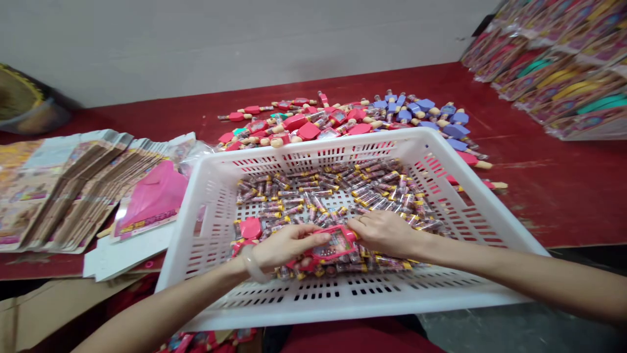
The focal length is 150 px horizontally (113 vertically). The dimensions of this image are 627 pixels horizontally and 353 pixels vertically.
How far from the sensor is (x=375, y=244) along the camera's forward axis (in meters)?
0.220

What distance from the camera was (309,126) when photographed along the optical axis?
1.469 feet

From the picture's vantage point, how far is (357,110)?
57.5cm

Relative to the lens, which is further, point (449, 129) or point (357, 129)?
point (449, 129)

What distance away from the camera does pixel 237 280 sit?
0.201 metres

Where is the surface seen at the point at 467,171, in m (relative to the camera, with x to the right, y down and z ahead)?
(0.312, -0.014, 0.303)

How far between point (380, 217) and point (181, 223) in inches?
14.72

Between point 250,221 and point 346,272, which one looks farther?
point 250,221

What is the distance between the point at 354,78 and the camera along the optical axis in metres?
0.879

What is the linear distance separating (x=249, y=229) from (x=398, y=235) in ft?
1.840

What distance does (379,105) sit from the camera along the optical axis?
69.3cm

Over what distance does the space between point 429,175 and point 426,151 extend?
8.4 cm

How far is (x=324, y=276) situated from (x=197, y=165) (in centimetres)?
45.4

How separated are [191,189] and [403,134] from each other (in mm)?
540

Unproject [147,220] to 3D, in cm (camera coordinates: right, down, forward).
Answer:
(-51.6, 18.5, 49.3)

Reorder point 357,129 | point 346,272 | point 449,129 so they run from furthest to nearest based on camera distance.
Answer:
point 449,129 > point 357,129 > point 346,272

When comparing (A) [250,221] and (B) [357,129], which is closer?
(B) [357,129]

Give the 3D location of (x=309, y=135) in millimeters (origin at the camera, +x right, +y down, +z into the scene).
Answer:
(1, -161, 447)

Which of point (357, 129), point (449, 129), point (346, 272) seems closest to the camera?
point (346, 272)

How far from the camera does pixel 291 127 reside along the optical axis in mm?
481

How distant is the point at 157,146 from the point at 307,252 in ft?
2.824

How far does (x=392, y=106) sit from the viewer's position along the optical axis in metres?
0.651

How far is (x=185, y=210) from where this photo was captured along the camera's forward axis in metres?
0.320
